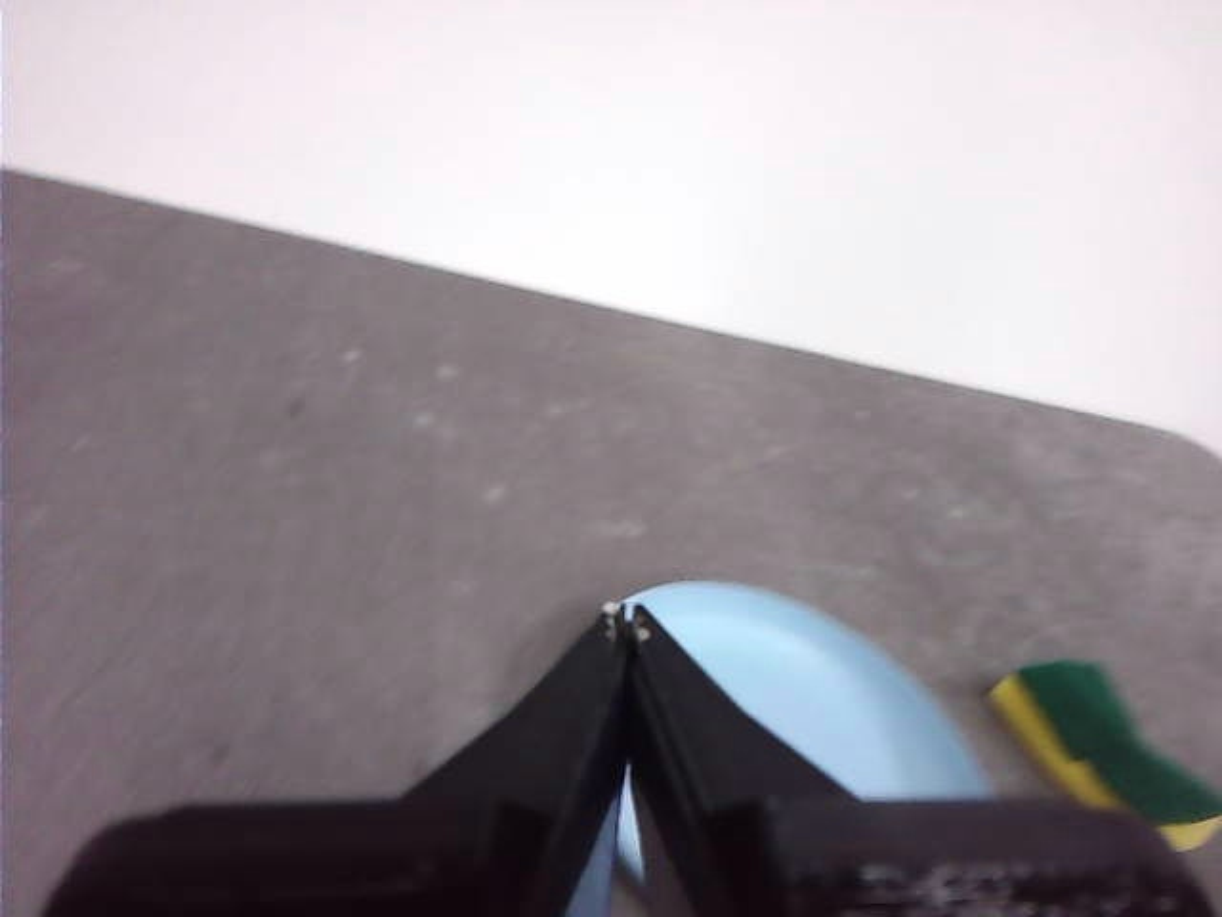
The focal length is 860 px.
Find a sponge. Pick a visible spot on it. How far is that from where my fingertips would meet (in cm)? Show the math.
Where the fingertips would meet: pixel (625, 635), depth ≈ 13.3 cm
Sponge: pixel (1062, 707), depth ≈ 47.8 cm
Ahead = object depth - fingertip depth = 47.8 - 13.3 = 34.5 cm
Right of the fingertips ≈ 23.9 cm
Down from the fingertips ≈ 10.9 cm
Total distance = √(ahead² + right² + down²) = √(34.5² + 23.9² + 10.9²) = 43.4 cm
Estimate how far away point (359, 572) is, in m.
0.425
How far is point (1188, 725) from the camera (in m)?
0.555
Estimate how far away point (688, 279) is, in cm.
85.6
